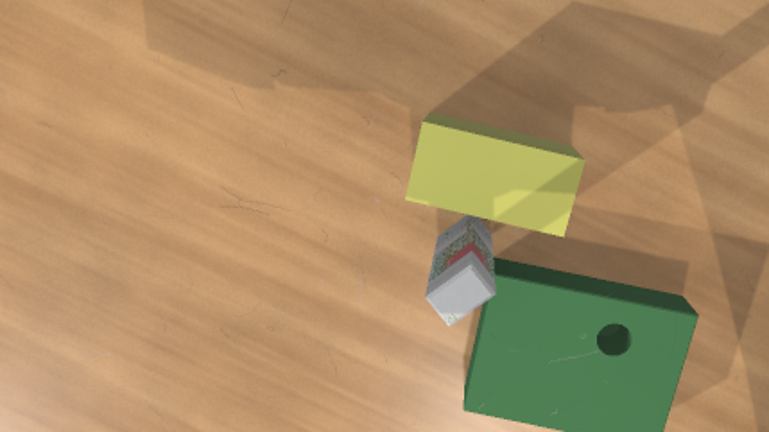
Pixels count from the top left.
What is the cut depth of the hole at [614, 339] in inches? 0.6 in
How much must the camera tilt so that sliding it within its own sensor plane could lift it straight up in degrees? 74 degrees
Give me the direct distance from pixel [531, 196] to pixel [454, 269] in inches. 1.3 in
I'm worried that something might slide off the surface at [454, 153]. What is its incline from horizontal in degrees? 0 degrees
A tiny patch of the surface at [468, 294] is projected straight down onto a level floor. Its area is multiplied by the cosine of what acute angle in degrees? 1 degree
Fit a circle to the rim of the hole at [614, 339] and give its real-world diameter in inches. 0.4 in
